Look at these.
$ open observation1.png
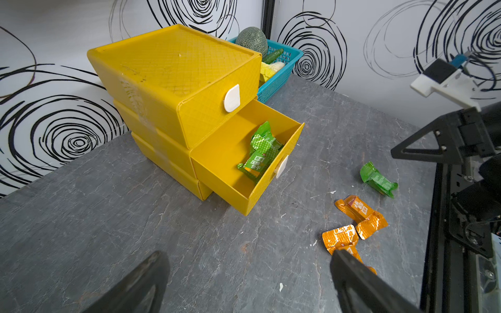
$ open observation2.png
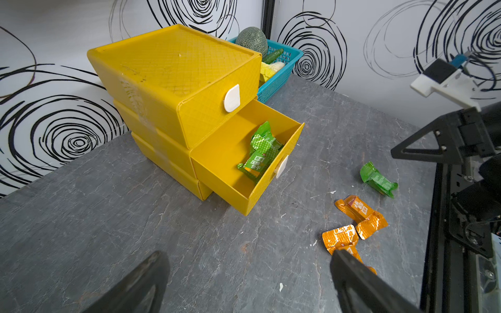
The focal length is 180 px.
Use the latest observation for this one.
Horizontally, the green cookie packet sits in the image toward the right.
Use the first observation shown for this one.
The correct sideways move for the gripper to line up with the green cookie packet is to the right.
